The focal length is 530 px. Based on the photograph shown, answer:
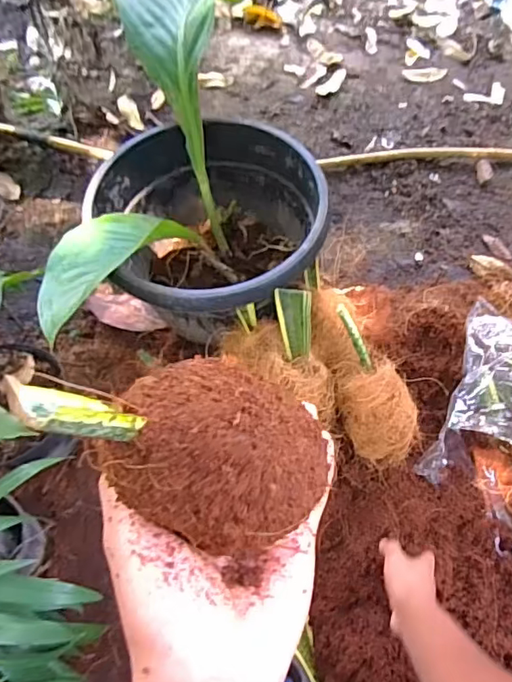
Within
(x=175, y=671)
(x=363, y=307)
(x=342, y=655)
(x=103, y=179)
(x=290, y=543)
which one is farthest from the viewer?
(x=363, y=307)

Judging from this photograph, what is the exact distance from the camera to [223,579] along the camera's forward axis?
0.243m

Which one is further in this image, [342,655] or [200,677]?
[342,655]

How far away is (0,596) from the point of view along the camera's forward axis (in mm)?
591

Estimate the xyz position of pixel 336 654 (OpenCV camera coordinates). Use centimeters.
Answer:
(10.9, 41.3, 64.9)

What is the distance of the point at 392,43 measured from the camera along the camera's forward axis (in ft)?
4.307

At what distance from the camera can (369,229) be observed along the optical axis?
1.037 meters

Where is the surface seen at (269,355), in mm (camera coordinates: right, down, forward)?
(27, 24, 733)

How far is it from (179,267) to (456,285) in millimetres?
489

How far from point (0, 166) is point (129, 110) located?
0.937 feet

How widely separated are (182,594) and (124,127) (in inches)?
46.19

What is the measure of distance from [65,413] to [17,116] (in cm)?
126.5

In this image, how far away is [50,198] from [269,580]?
1067 mm

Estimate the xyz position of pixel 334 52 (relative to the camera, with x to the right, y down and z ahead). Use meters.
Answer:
(0.205, -0.680, 1.300)

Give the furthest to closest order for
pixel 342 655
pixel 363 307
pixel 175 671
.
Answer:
pixel 363 307 > pixel 342 655 > pixel 175 671

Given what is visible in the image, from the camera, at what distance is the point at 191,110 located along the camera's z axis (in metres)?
0.837

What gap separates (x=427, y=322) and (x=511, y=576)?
1.388ft

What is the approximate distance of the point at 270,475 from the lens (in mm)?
214

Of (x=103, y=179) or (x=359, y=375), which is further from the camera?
(x=103, y=179)

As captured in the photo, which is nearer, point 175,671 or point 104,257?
point 175,671

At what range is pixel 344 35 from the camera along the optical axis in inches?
52.66

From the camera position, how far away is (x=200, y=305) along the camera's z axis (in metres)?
0.699

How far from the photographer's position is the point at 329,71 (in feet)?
4.144
